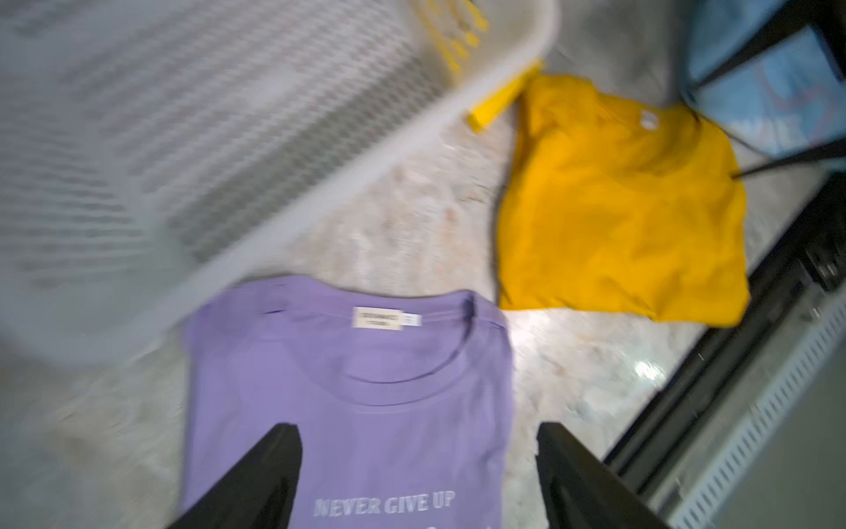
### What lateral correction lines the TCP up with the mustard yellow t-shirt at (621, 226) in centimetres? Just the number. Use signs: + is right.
+21.2

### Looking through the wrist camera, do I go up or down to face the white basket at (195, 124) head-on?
up

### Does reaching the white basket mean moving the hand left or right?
left

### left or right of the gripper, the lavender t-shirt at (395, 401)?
left

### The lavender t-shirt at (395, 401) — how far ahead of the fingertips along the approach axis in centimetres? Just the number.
12.4

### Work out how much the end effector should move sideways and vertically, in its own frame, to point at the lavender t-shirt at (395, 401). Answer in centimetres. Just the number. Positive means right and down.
-2.2, +13.4

